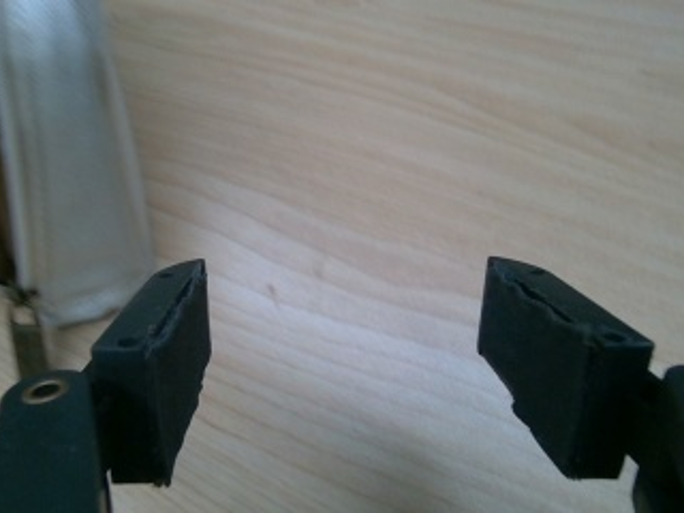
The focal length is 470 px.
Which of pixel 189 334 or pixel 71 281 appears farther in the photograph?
pixel 71 281

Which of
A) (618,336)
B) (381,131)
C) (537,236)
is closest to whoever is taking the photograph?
(618,336)

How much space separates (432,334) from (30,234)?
12.0 cm

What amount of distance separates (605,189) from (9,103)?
0.665 feet

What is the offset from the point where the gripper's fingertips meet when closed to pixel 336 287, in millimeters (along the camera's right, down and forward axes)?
(-2, 4, 50)

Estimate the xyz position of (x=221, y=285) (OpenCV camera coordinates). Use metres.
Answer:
(-0.043, 0.010, 0.161)

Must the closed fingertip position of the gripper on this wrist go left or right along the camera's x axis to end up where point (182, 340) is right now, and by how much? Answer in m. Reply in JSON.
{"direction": "left", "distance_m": 0.027}

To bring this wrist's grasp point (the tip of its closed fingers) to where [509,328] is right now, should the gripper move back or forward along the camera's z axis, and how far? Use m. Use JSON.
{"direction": "back", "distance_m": 0.025}

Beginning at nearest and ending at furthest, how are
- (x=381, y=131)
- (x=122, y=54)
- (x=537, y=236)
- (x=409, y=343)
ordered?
(x=409, y=343) → (x=537, y=236) → (x=381, y=131) → (x=122, y=54)

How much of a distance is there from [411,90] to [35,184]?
0.176 metres

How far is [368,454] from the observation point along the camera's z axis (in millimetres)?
132

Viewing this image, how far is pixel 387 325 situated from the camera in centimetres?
15.5

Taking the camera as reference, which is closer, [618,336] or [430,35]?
[618,336]

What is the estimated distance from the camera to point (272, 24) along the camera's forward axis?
0.262 m

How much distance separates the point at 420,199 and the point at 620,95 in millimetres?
123

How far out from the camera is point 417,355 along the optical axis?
0.492 feet

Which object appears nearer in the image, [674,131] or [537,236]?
[537,236]

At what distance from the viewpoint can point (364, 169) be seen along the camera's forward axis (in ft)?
0.643

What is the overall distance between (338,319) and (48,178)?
0.094m

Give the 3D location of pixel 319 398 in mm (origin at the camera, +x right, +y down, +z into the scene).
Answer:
(-7, 43, 141)

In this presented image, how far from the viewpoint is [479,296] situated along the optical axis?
0.164 metres

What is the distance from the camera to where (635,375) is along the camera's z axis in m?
0.069

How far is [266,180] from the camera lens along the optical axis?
0.626ft

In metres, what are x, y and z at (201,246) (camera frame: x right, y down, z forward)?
(-0.053, -0.004, 0.171)

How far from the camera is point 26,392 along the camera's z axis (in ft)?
0.195

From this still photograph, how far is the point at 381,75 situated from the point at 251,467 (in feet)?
0.623

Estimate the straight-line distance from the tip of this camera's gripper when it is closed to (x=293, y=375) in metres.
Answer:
0.046
